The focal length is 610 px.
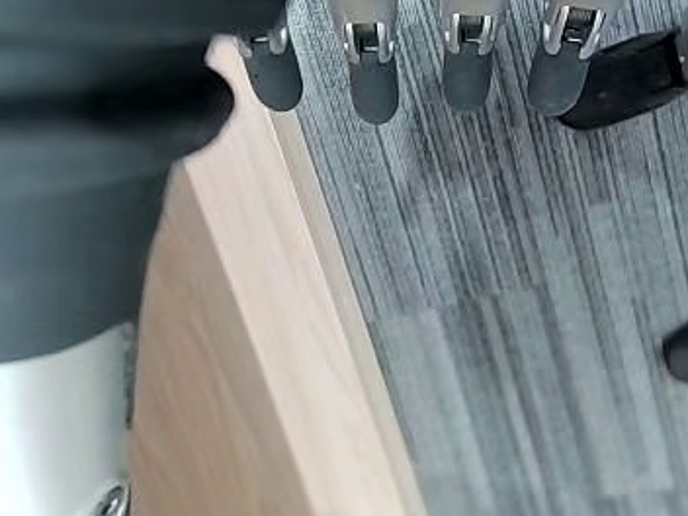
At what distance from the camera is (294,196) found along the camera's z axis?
56.5 cm

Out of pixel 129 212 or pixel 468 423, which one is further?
pixel 468 423

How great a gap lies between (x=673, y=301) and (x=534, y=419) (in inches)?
7.12

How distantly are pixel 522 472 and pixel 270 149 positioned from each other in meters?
0.427

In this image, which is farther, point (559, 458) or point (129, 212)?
point (559, 458)

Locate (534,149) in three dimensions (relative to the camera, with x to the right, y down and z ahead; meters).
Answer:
(0.179, -0.103, 0.570)

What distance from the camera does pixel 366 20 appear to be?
5.47 inches

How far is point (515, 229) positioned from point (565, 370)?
0.154m

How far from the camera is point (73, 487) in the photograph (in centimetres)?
7.6

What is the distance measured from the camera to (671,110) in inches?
21.03

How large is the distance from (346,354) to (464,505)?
0.234 metres

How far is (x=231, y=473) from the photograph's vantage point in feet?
2.151

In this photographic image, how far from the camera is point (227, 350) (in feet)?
2.027

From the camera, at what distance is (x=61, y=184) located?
0.055 meters

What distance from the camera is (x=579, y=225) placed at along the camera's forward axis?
0.579 metres

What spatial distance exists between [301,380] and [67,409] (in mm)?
549

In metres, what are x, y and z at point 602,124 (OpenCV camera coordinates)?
(0.227, -0.118, 0.530)

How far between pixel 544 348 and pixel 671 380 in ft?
0.402

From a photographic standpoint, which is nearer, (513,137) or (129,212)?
(129,212)

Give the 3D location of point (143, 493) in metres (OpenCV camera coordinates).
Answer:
(-0.222, 0.260, 0.689)

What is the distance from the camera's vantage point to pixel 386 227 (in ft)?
2.043
